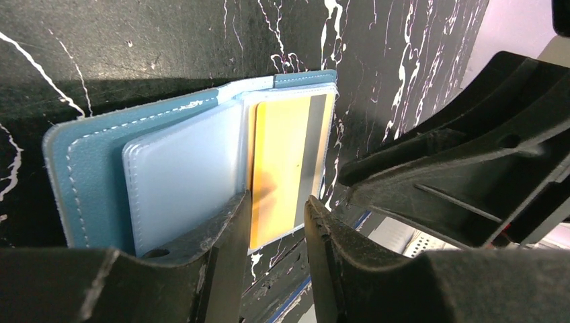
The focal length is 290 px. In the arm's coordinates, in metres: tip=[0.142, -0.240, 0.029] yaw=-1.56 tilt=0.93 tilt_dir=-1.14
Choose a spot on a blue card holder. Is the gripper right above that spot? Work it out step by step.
Blue card holder: at (87, 175)
Where the gripper would land: (264, 193)
Gap right in the image ≈ -0.072 m
Gap up in the image ≈ 0.048 m
Image right, in the arm's axes = (cos(yaw), sin(yaw)) = (cos(-1.56), sin(-1.56)) = (0.011, -1.000)
Image up, in the arm's axes = (-sin(yaw), cos(yaw)) = (1.000, 0.011)
Move = gap right × image right + gap up × image up = -0.072 × (0.011, -1.000) + 0.048 × (1.000, 0.011) = (0.047, 0.073) m
Target = tip + move = (0.142, -0.240) + (0.047, 0.073) = (0.189, -0.167) m
Length of the move = √(0.047² + 0.073²) = 0.087 m
Lined up (within 0.02 m)? 0.087 ≥ 0.02, so no
